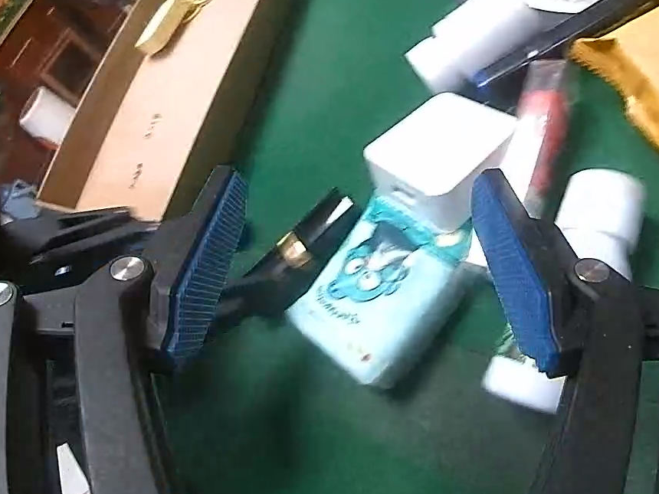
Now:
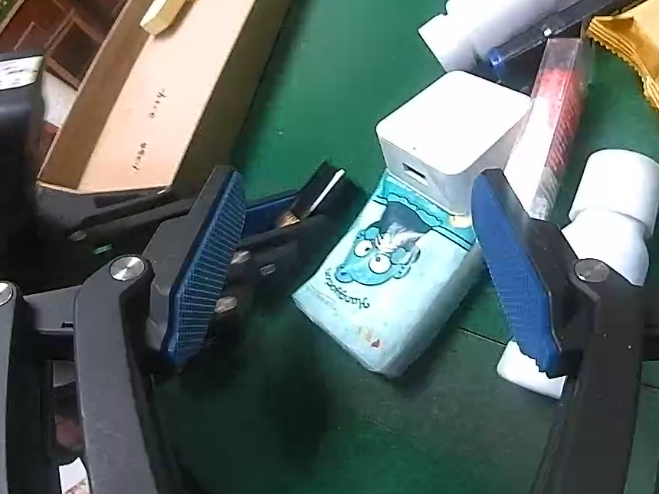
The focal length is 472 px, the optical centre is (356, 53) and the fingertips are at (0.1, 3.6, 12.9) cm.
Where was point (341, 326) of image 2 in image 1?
[332, 341]
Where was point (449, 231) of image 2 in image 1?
[437, 249]
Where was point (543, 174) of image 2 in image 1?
[528, 193]
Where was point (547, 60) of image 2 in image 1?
[531, 83]
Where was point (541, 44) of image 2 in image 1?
[525, 66]
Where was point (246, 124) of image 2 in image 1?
[239, 146]
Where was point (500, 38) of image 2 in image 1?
[487, 60]
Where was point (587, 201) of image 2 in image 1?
[570, 220]
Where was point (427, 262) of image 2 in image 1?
[415, 280]
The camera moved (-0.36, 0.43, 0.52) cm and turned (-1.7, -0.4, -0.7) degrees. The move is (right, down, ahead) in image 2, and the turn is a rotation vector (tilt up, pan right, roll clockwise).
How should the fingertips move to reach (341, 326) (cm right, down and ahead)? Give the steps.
Match in image 1: (332, 341)
Lens distortion: too large to triangulate
Depth ≈ 15.2 cm
Right of the camera ≈ -0.5 cm
Down from the camera ≈ 10.0 cm
From the fingertips = (right, down, depth) − fingertips = (-0.5, 10.0, 15.2) − (0.1, 3.6, 12.9) = (-0.6, 6.4, 2.3) cm
Between the fingers? no
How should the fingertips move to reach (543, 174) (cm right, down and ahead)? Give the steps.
Match in image 1: (528, 193)
Lens distortion: too large to triangulate
Depth ≈ 15.3 cm
Right of the camera ≈ 6.6 cm
Down from the camera ≈ 4.2 cm
From the fingertips = (right, down, depth) − fingertips = (6.6, 4.2, 15.3) − (0.1, 3.6, 12.9) = (6.5, 0.6, 2.4) cm
Between the fingers? no
